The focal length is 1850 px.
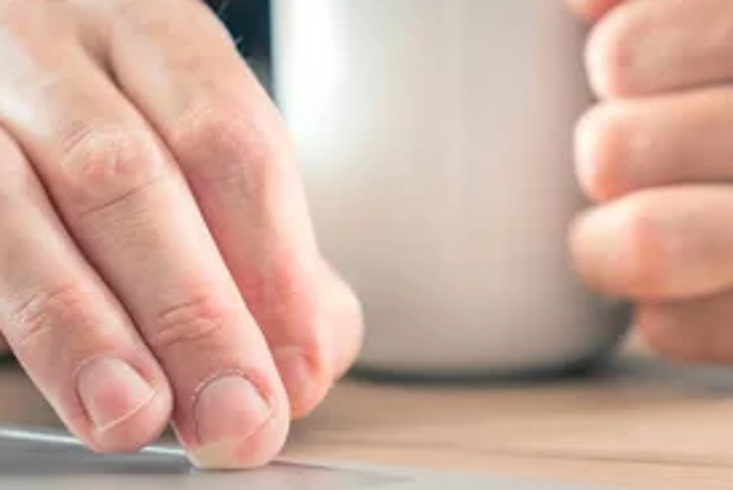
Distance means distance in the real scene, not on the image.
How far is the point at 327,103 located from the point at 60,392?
0.14 metres

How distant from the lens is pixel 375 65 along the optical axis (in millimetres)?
492

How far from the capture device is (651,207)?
50 centimetres

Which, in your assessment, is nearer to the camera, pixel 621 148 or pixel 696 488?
pixel 696 488

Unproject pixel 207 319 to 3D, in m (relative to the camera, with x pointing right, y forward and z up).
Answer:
(-0.03, 0.38, -0.02)

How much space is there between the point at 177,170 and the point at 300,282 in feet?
0.12

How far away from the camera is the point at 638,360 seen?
561 mm

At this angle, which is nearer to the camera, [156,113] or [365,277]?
[156,113]

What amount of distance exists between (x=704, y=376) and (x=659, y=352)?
0.6 inches

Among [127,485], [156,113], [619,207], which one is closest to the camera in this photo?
[127,485]

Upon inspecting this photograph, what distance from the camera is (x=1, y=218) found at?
396 mm

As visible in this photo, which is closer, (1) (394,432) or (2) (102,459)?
(2) (102,459)

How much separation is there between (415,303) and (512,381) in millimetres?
38

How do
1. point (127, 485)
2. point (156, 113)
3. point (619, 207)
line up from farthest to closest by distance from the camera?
1. point (619, 207)
2. point (156, 113)
3. point (127, 485)

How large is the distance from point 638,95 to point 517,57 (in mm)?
39

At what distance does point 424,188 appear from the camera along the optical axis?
0.50 m

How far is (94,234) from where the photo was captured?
40 cm

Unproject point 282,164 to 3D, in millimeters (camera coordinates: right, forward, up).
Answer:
(-19, 422, 18)

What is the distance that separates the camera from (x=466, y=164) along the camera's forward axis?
19.6 inches

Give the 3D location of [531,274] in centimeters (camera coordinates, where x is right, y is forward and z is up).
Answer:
(4, 50, -1)

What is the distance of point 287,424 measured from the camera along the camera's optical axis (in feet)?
1.29

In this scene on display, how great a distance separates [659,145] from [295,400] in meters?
0.14

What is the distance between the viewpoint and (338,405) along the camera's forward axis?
484 millimetres
